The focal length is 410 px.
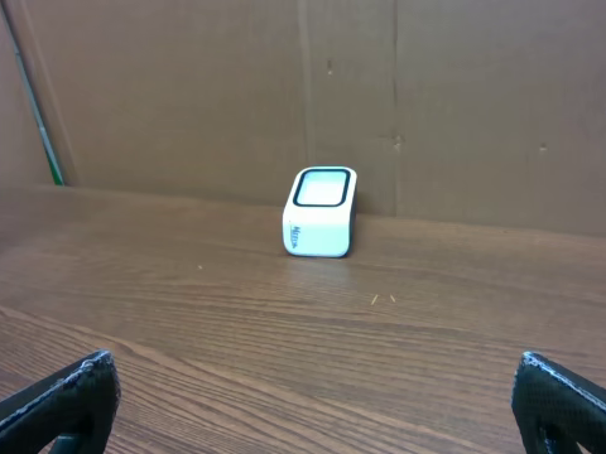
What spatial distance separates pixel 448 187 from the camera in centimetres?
60.1

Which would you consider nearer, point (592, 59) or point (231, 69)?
point (592, 59)

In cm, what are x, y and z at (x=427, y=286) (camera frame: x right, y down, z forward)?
(14.2, 6.9, 46.4)

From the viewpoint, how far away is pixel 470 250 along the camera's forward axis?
53.2 centimetres

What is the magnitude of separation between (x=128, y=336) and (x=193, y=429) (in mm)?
156

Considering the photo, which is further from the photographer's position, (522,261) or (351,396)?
(522,261)

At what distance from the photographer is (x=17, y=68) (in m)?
0.95

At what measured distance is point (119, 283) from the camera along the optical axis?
0.54 metres

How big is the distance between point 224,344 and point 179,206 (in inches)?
17.24

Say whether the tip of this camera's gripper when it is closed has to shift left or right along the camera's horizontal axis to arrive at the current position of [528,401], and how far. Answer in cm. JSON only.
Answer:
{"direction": "right", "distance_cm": 4.7}

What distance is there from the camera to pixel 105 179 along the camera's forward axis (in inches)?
37.32

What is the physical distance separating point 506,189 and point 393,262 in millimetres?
201

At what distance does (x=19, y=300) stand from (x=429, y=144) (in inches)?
22.94

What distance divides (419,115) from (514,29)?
153 mm

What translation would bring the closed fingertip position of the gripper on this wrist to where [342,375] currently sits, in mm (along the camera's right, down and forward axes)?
(33, 94, 260)

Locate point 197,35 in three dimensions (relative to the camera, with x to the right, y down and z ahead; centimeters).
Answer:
(-17.9, -32.5, 69.6)

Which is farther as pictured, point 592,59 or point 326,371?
point 592,59

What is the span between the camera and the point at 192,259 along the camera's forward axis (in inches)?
22.77

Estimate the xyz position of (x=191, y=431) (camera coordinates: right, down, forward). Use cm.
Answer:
(-8.5, 15.8, 31.5)

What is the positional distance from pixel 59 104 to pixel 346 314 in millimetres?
853

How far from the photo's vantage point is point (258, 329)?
0.42 m

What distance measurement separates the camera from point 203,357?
0.39 meters

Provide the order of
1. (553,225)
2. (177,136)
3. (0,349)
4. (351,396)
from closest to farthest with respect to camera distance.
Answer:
(351,396) → (0,349) → (553,225) → (177,136)

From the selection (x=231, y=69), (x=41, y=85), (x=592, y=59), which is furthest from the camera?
(x=41, y=85)

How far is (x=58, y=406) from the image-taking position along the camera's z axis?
7.5 cm

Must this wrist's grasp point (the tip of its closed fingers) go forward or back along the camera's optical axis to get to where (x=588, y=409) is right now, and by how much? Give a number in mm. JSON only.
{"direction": "back", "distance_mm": 27}

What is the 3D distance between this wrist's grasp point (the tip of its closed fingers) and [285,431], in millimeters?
244
